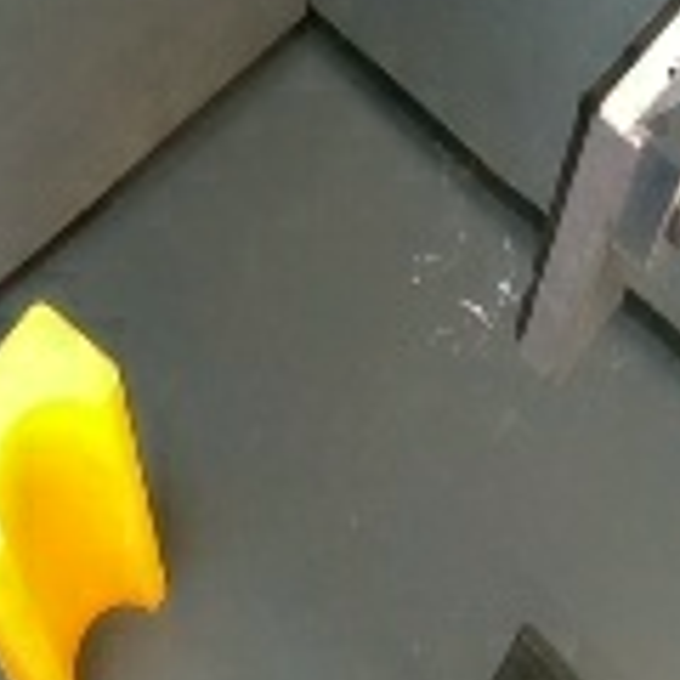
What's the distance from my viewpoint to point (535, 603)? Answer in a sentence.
From the lens, point (535, 603) is about 299 millimeters away.
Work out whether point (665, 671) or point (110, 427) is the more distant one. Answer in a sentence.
Of point (665, 671) and point (110, 427), the more remote from the camera is point (665, 671).
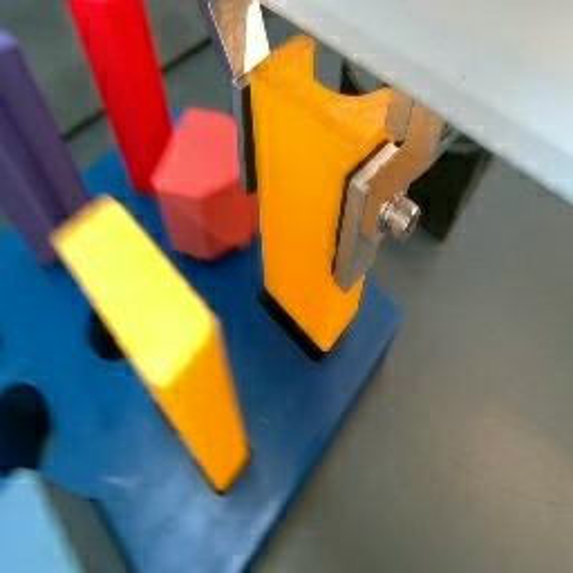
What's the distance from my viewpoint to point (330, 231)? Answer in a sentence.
From the lens, point (330, 231) is about 134 millimeters away.
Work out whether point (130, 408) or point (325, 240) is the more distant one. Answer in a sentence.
Of point (130, 408) and point (325, 240), the more remote from the camera is point (130, 408).
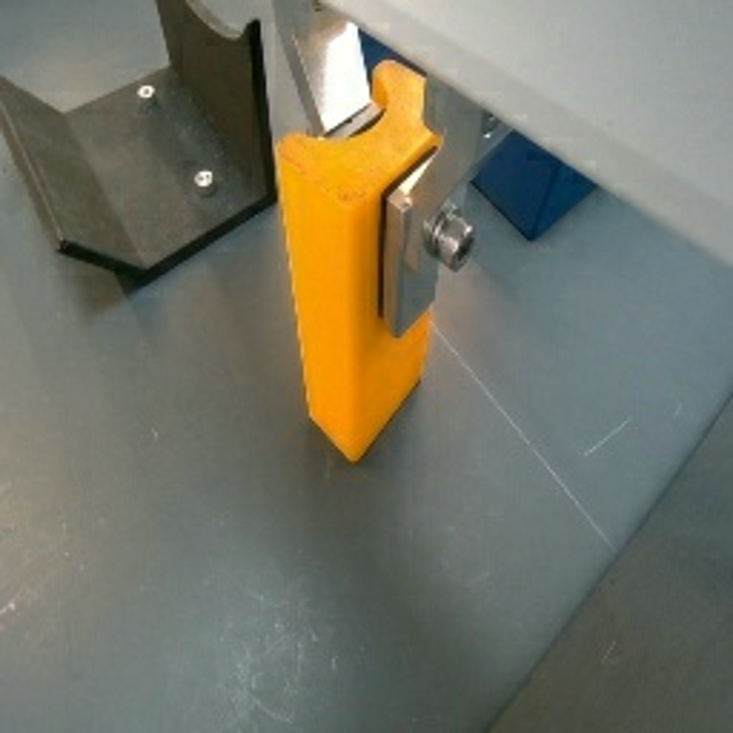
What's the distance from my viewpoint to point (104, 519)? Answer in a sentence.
From the lens, point (104, 519) is about 174 millimeters away.
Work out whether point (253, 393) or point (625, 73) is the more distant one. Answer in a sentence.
Of point (253, 393) and point (625, 73), the more remote from the camera is point (253, 393).
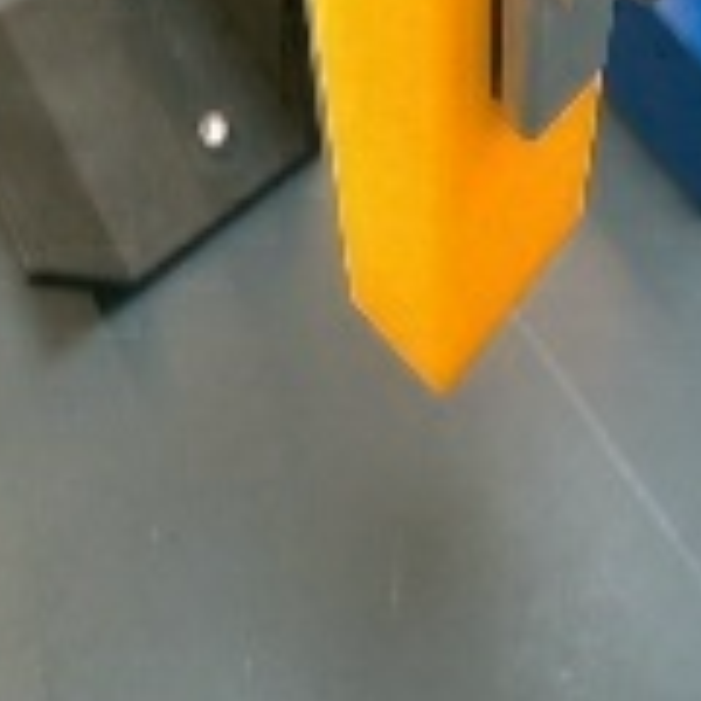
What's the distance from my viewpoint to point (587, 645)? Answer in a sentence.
From the lens, point (587, 645) is about 271 millimeters away.
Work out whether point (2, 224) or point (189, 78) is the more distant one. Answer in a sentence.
Of point (2, 224) and point (189, 78), the more remote from the camera is point (189, 78).
